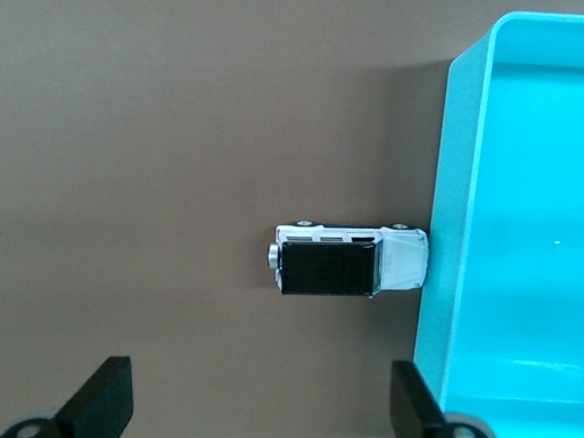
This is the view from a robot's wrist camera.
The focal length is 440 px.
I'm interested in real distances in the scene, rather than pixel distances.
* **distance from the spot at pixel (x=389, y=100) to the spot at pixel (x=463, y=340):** 8.9 inches.
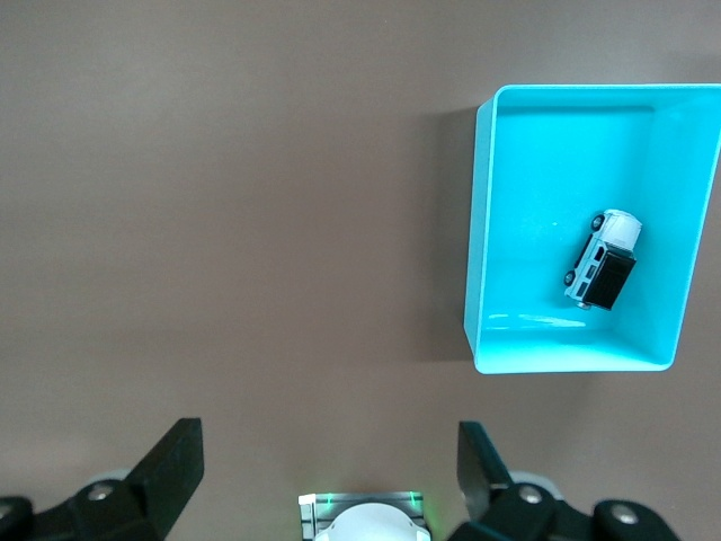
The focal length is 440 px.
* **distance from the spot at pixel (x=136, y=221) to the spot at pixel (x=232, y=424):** 12.7 inches.
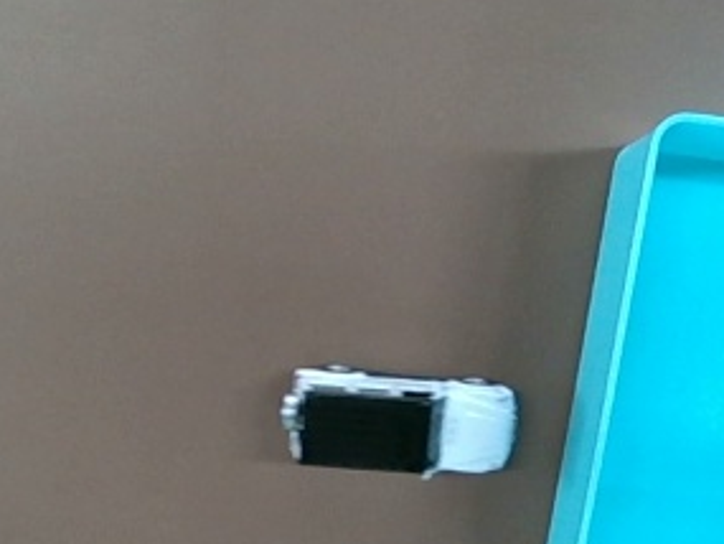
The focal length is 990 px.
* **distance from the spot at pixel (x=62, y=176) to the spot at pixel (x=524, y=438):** 12.1 inches.
